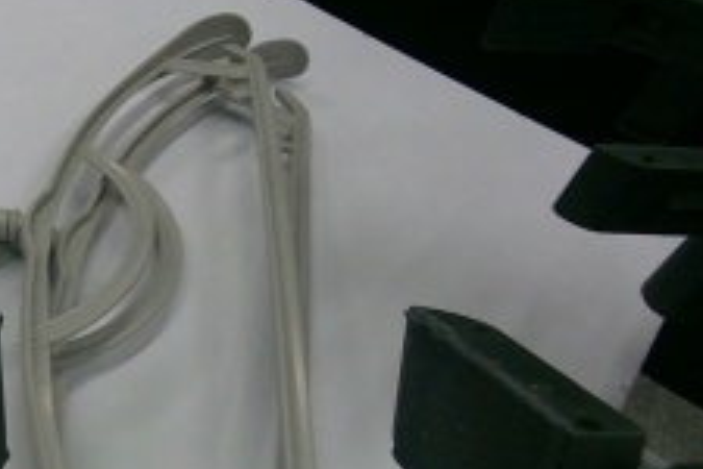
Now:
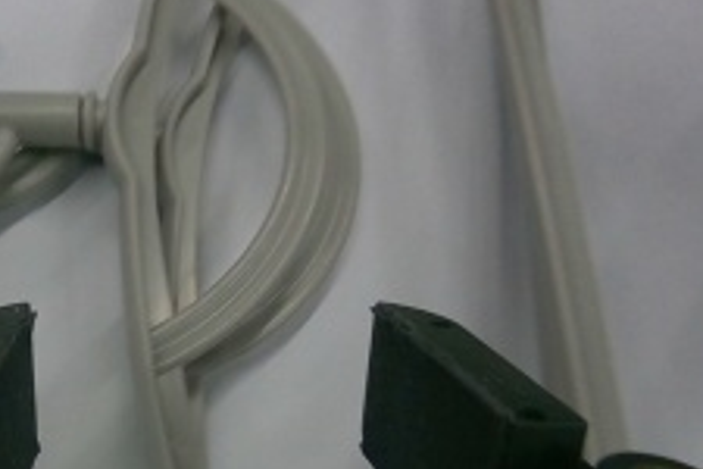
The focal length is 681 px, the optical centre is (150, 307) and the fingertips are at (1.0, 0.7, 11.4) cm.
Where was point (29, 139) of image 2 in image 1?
out of view
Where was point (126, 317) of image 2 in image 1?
[21, 333]
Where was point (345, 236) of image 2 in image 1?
[169, 306]
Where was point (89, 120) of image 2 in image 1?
[13, 223]
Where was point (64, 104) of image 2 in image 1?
out of view
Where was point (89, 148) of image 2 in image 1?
[12, 241]
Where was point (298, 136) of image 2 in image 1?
[135, 236]
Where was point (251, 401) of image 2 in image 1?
[97, 387]
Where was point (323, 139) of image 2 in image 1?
[150, 235]
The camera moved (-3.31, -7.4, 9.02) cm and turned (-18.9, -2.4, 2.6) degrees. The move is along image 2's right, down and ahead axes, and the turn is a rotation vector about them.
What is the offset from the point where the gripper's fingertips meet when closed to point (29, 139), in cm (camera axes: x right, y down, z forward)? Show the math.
Same point in image 1: out of view, so can't triangulate
Depth ≈ 16.1 cm
Right of the camera = (x − centre x) × depth / focal length = (29 − 150) × 16.1 / 681 = -2.9 cm
Down from the camera = (y − centre y) × depth / focal length = (139 − 307) × 16.1 / 681 = -4.0 cm
From the fingertips = (right, down, depth) − fingertips = (-2.9, -4.0, 16.1) − (1.0, 0.7, 11.4) = (-3.9, -4.7, 4.7) cm
Would the fingertips close on that exact spot? no
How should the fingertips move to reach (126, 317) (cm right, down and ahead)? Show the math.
Same point in image 1: (21, 333)
Lens distortion: small
Corrected for the turn = (21, 333) rotated by (18.9, 2.4, -2.6) degrees = (42, 109)
Shift in y = 109 − 317 = -208 px
Pixels from centre = 109 − 307 = -198 px
Depth = (focal length × move down − pixels from centre × move ahead) / shift = (681 × (-7.4) − (-198) × 9.02) / (-208) = (-5039.4 − (-1785.96)) / (-208) = -3253.44 / (-208) = 15.6 cm
Right of the camera = (x − centre x) × depth / focal length = (126 − 150) × 15.6 / 681 = -0.5 cm
Down from the camera = (y − centre y) × depth / focal length = (317 − 307) × 15.6 / 681 = 0.2 cm
From the fingertips = (right, down, depth) − fingertips = (-0.5, 0.2, 15.6) − (1.0, 0.7, 11.4) = (-1.5, -0.5, 4.2) cm
Would the fingertips close on that exact spot? no
